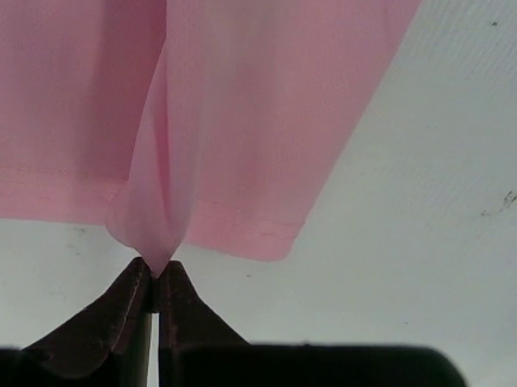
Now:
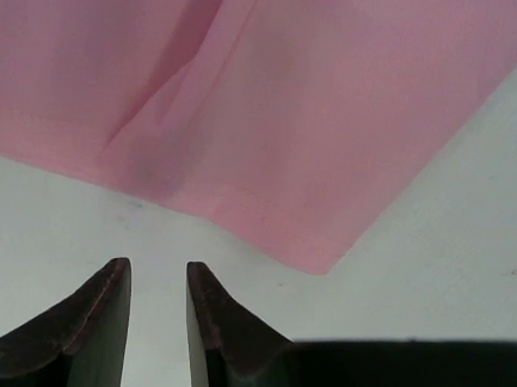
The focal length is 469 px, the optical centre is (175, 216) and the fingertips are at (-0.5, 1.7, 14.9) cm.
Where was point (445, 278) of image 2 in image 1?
[413, 235]
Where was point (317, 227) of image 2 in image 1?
[263, 213]
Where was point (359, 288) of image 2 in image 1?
[325, 263]
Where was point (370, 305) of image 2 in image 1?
[341, 277]
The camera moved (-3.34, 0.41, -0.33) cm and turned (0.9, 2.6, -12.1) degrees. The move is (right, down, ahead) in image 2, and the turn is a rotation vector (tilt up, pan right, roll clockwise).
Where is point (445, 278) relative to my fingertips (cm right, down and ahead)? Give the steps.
Same point in image 1: (413, 235)
Lens distortion: small
Corrected for the turn = (413, 235) rotated by (-0.9, -2.6, 12.1) degrees = (378, 288)
Disparity in x = 378 - 445 = -67 px
Pixels from centre = 378 - 175 = 203 px
Depth = (focal length * move right - pixels from centre * move ahead) / disparity = (469 * (-3.34) - 203 * (-0.33)) / (-67) = (-1566.46 - (-66.99)) / (-67) = -1499.47 / (-67) = 22.4 cm
Right of the camera ≈ 13.1 cm
Down from the camera ≈ 3.0 cm
From the fingertips = (right, down, depth) - fingertips = (13.1, 3.0, 22.4) - (-0.5, 1.7, 14.9) = (13.6, 1.3, 7.5) cm
If I closed now, would that point be between the fingertips? no
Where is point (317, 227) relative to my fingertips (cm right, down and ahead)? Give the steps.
Same point in image 1: (263, 213)
Lens distortion: small
Corrected for the turn = (263, 213) rotated by (-0.9, -2.6, 12.1) degrees = (239, 236)
Disparity in x = 239 - 317 = -78 px
Pixels from centre = 239 - 175 = 64 px
Depth = (focal length * move right - pixels from centre * move ahead) / disparity = (469 * (-3.34) - 64 * (-0.33)) / (-78) = (-1566.46 - (-21.12)) / (-78) = -1545.34 / (-78) = 19.8 cm
Right of the camera = (x - centre x) * depth / focal length = (317 - 175) * 19.8 / 469 = 6.0 cm
Down from the camera = (y - centre y) * depth / focal length = (227 - 216) * 19.8 / 469 = 0.5 cm
From the fingertips = (right, down, depth) - fingertips = (6.0, 0.5, 19.8) - (-0.5, 1.7, 14.9) = (6.5, -1.2, 4.9) cm
If I closed now, would that point be between the fingertips? no
